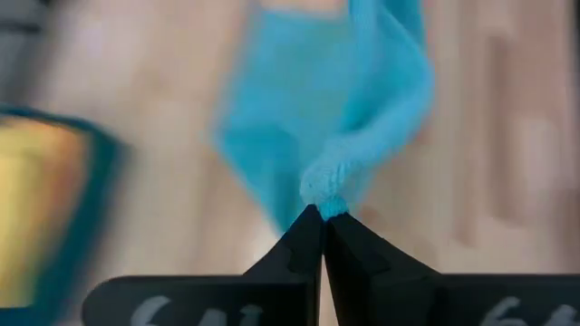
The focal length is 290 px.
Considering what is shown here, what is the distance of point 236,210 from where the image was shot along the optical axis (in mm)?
333

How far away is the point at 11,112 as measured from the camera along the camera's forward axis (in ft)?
1.182

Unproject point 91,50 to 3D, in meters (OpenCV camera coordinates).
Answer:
(-0.306, -0.176, 0.440)

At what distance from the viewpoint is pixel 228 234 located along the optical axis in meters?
0.328

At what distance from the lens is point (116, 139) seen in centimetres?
39.0

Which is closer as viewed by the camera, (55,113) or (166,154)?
(166,154)

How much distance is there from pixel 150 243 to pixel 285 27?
316mm

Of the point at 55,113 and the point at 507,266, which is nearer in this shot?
the point at 507,266

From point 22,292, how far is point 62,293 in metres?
0.040

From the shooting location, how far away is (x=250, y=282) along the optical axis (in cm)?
3.4

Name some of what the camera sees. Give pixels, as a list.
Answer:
- blue towel (323, 188)

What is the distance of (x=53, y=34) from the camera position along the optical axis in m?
0.464

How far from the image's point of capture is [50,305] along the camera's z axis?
328 millimetres

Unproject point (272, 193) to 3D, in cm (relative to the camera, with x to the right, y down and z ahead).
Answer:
(-2.3, 3.1, 32.7)

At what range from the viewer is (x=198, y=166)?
0.356 m

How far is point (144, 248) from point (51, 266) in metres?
0.104

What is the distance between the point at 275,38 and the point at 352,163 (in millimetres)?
325

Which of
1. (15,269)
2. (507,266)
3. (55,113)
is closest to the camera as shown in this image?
(507,266)
